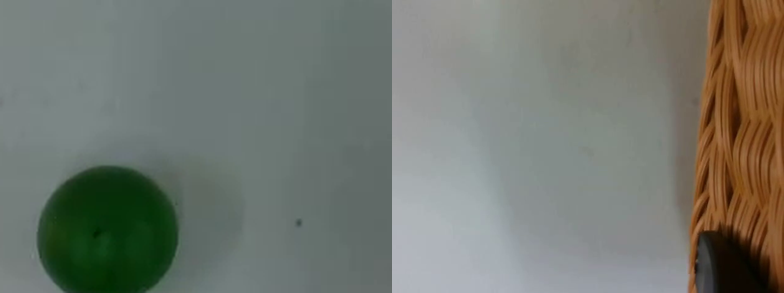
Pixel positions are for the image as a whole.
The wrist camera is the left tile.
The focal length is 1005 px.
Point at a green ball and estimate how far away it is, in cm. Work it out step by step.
Location: (106, 236)
Opposite edges: (37, 236), (177, 236)
Size in the image = 177 − 37 = 140 px
Real size ≈ 4.4 cm
Distance from the camera = focal length × real size / size in the image = 1005 × 4.4 / 140 = 31.6 cm
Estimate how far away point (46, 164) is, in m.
0.353
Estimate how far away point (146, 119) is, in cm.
35.5
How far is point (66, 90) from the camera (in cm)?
35.9
